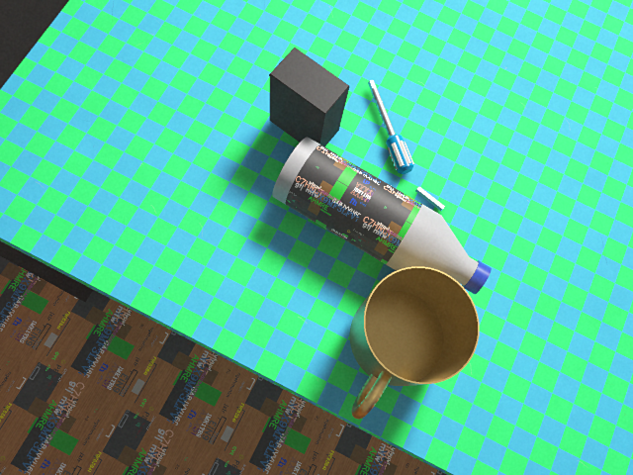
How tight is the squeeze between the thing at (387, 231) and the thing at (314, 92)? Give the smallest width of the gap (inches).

0.2 inches

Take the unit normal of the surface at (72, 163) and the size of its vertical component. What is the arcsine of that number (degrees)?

90 degrees

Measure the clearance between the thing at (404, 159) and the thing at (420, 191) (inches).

0.7 inches

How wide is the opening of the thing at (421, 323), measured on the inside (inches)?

3.6 inches

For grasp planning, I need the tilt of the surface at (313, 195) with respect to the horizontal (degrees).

42 degrees

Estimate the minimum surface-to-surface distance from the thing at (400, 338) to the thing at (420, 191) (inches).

3.7 inches

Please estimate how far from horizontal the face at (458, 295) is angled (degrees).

89 degrees

